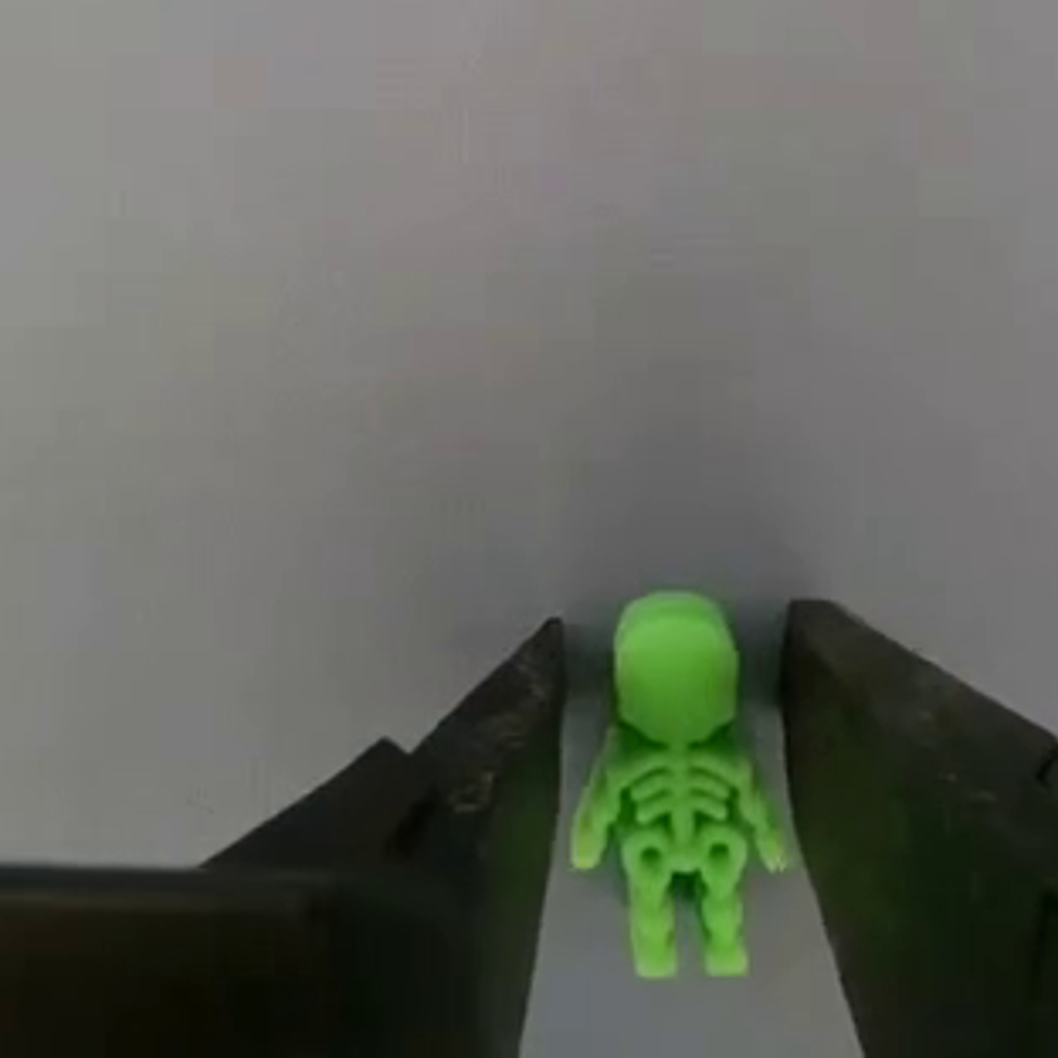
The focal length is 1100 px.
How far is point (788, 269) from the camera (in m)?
0.094
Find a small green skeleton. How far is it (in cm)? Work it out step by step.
Location: (669, 791)
Edges: (588, 786), (757, 786)
Span in pixels = 757 − 588 = 169 px
Physical span ≈ 1.5 cm
Distance = focal length × physical span ÷ span in pixels = 1100 × 1.5 ÷ 169 = 9.8 cm
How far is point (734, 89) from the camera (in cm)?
9.1
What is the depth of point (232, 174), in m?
0.093
